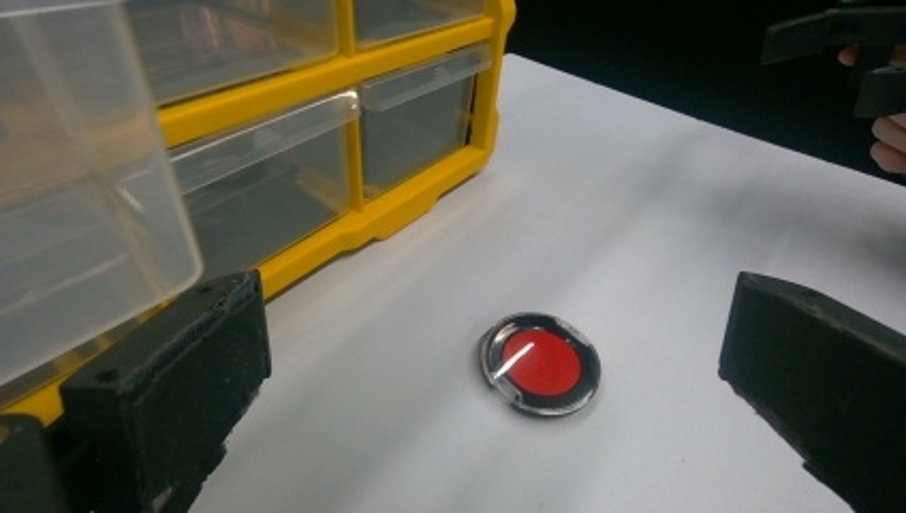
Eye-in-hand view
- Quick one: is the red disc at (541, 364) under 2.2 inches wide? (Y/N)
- Y
